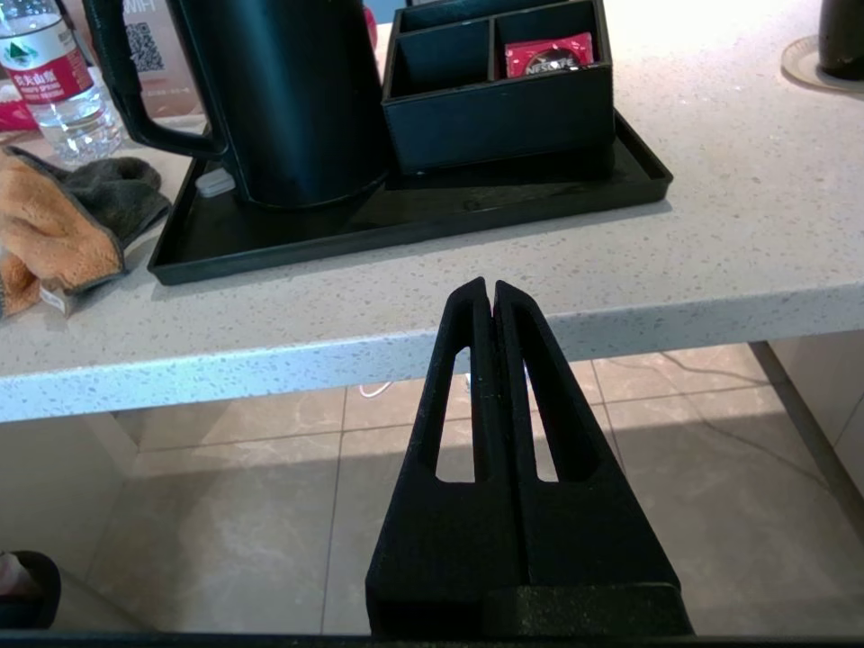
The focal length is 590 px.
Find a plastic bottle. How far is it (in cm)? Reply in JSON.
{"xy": [25, 28], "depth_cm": 50.4}
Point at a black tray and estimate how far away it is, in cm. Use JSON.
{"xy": [229, 237], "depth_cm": 44.1}
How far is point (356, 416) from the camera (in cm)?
141.3
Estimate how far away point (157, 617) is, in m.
1.158
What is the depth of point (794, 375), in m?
1.227
